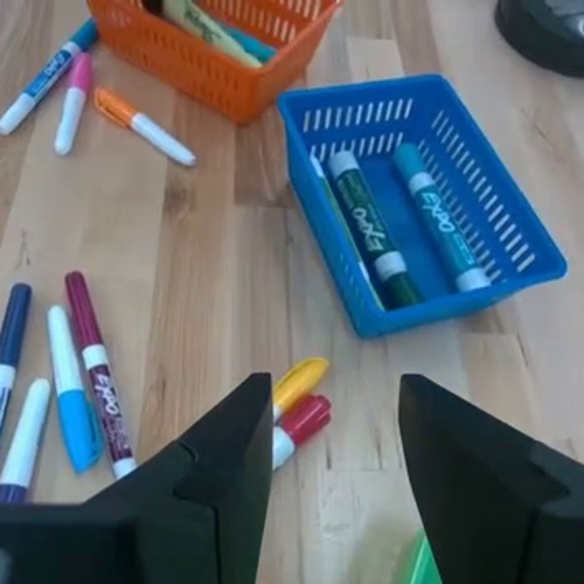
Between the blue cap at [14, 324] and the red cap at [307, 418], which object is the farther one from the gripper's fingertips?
the blue cap

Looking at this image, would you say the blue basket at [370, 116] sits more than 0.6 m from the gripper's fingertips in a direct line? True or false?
false

